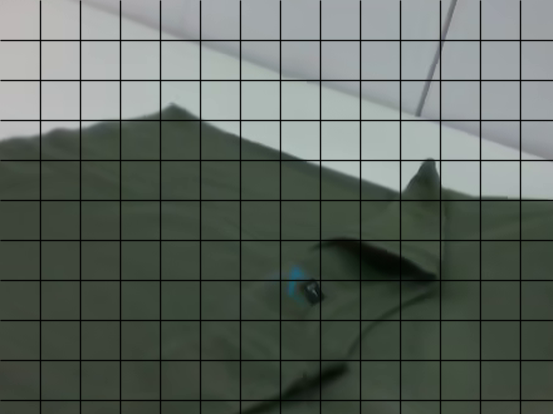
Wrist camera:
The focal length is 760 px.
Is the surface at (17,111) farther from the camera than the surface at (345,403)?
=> yes
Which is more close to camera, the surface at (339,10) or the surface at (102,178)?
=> the surface at (102,178)
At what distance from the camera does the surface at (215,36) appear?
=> 110.8 cm
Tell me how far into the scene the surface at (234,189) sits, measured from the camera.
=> 57.4 cm
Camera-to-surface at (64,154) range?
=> 56.5 cm
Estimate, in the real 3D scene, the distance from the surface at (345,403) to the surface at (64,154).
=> 31.7 cm
